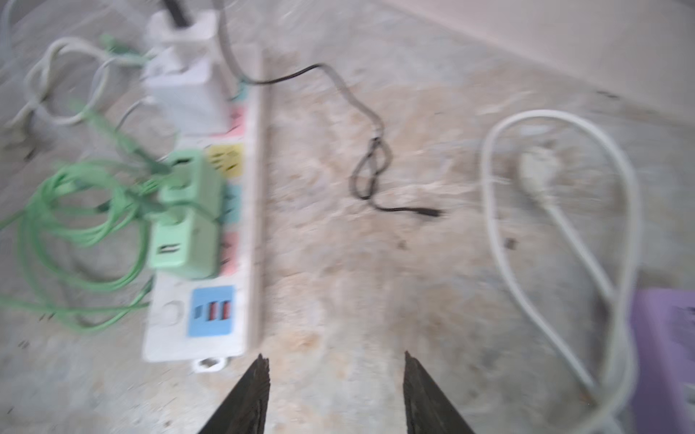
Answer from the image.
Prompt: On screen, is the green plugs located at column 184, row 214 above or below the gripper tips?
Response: In the shot, the green plugs located at column 184, row 214 is above the gripper tips.

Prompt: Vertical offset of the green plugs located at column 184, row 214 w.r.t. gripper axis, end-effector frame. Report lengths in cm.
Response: The up/down move of the end effector in its own frame that lines it up with the green plugs located at column 184, row 214 is 2.4 centimetres up.

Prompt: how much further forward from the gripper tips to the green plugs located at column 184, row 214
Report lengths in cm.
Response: The approach-axis offset between the TCP and the green plugs located at column 184, row 214 is 9.2 centimetres.

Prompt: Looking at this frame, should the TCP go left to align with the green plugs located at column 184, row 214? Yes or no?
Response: yes

